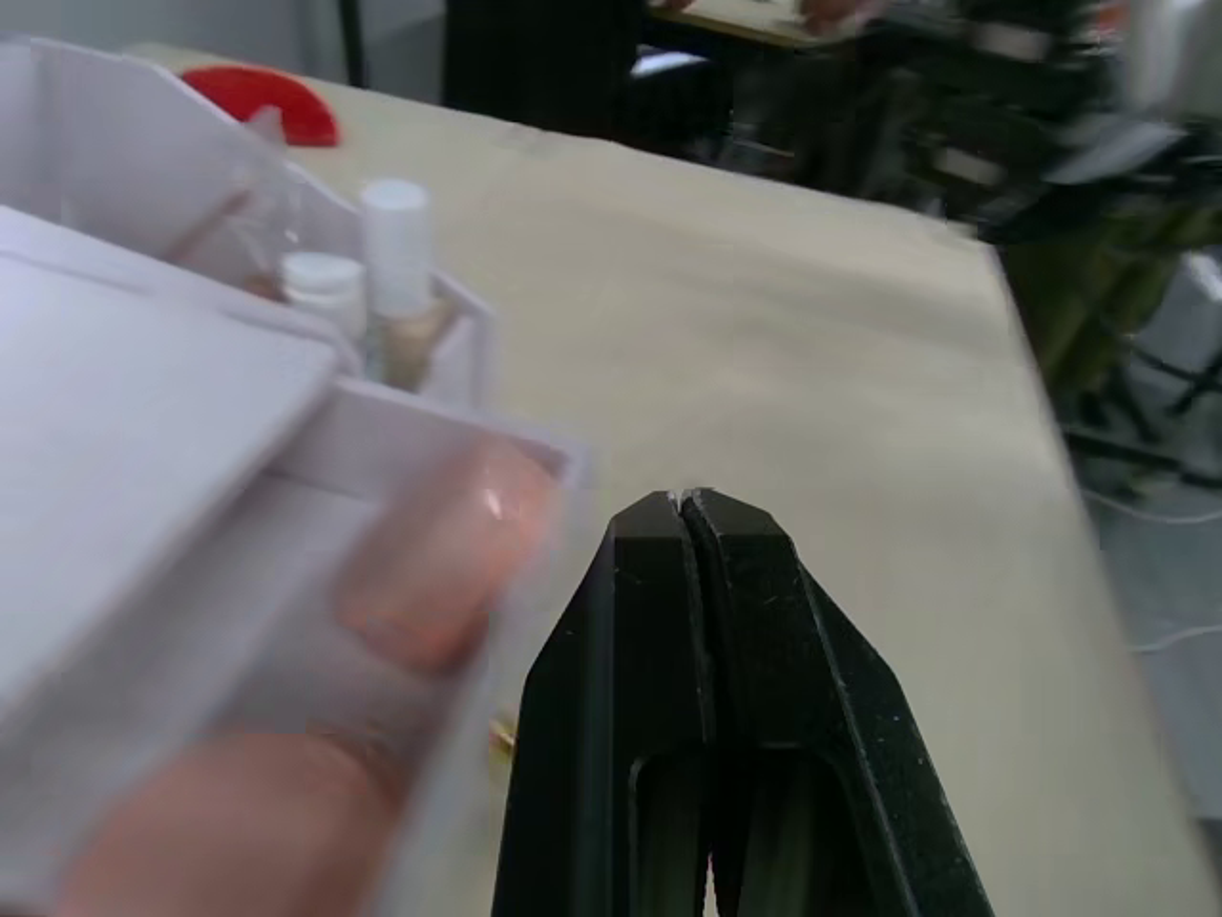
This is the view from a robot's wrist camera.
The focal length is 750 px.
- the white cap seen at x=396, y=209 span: 48 mm
